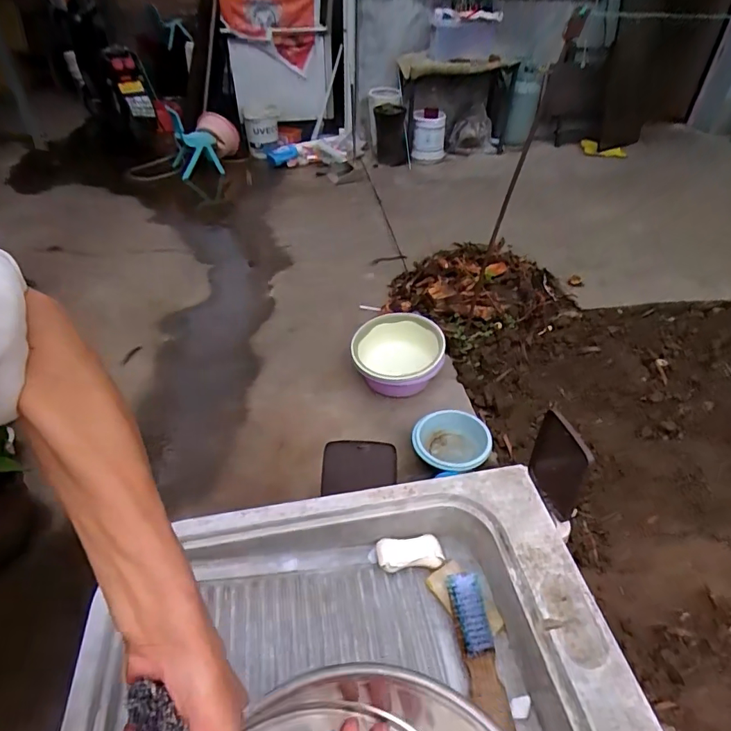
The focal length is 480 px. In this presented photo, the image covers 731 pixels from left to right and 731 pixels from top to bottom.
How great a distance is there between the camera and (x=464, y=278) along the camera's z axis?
248.3 centimetres

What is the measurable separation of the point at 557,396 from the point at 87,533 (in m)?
2.010

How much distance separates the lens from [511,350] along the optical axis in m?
2.222

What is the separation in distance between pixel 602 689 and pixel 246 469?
4.555 ft

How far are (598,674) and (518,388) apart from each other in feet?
5.437

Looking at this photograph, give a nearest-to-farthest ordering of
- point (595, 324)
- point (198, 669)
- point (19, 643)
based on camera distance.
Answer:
1. point (198, 669)
2. point (19, 643)
3. point (595, 324)

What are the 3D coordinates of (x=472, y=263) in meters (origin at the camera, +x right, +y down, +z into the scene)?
(0.616, -0.584, 2.777)

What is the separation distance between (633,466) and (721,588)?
19.48 inches

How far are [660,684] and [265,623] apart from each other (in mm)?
1218

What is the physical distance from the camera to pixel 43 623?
4.656ft

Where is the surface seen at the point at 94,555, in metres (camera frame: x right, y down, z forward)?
(-0.172, 0.120, 0.307)

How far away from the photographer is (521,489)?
665 mm

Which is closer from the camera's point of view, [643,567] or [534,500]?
[534,500]

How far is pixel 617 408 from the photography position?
2.031 m

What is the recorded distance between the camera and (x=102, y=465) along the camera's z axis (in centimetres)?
30.5

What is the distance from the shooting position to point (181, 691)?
0.293 metres

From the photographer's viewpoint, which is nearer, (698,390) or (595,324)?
(698,390)

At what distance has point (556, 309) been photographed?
249.1 centimetres

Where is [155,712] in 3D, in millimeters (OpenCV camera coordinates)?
(-124, 204, 283)

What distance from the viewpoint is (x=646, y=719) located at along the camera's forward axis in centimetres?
46.7

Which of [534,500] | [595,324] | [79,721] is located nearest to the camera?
[79,721]

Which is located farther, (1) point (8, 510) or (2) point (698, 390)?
(2) point (698, 390)

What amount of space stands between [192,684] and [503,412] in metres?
1.807
